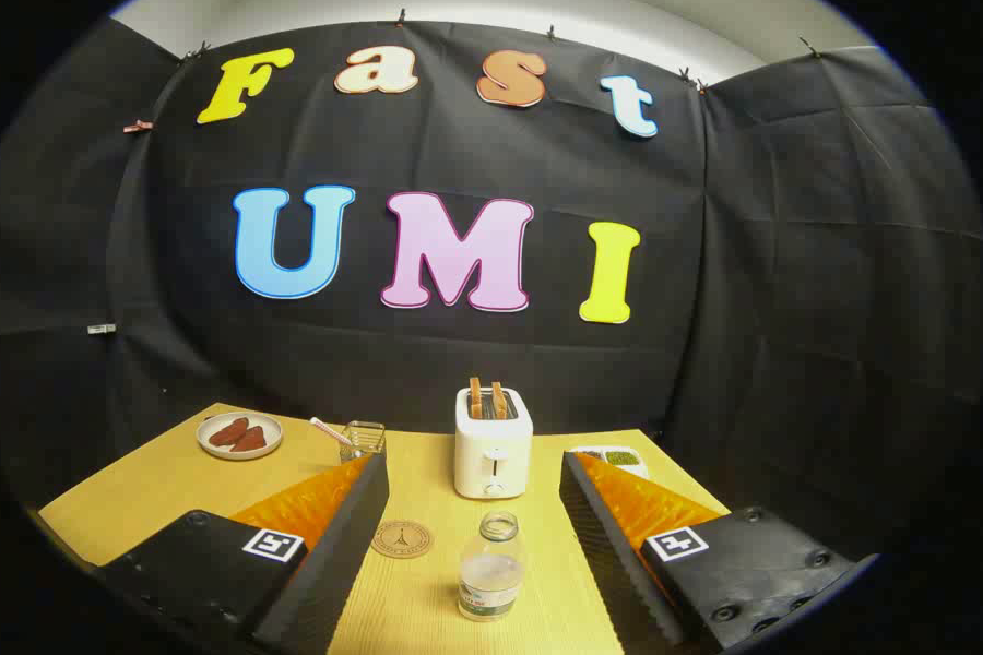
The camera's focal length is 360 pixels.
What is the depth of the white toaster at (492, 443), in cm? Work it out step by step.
Physical span ≈ 11.3 cm
Edges: (454, 443), (530, 443)
Span in the image = 530 − 454 = 76 px
Distance = focal length × physical span ÷ span in the image = 360 × 11.3 ÷ 76 = 53.5 cm
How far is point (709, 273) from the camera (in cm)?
91.0
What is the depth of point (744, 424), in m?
0.754
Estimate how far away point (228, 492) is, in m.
0.414
